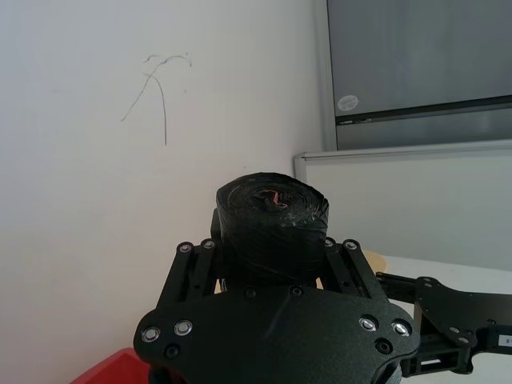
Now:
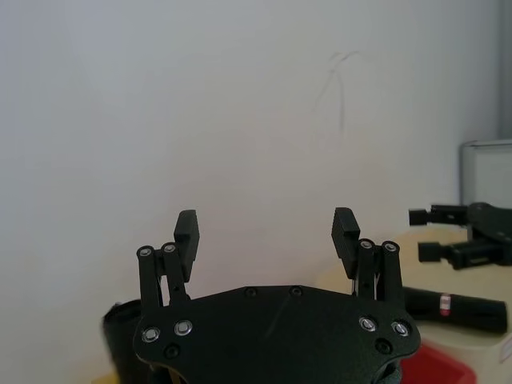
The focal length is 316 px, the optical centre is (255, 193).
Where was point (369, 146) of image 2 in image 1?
[201, 161]
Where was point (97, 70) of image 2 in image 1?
out of view
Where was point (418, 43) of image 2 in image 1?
[246, 55]
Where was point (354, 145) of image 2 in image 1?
[184, 160]
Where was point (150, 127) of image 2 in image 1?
out of view
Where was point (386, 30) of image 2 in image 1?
[212, 37]
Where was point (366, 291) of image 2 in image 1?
on the gripper
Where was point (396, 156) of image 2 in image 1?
[232, 170]
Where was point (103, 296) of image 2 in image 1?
out of view
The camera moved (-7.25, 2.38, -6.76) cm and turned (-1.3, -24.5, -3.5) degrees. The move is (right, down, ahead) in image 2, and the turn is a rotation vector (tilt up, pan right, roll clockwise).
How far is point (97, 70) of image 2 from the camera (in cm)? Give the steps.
Match in image 1: out of view, so can't triangulate
Depth by eye ~ 34.0 cm
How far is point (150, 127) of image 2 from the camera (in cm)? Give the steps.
Match in image 1: out of view, so can't triangulate
Depth by eye ~ 38.1 cm
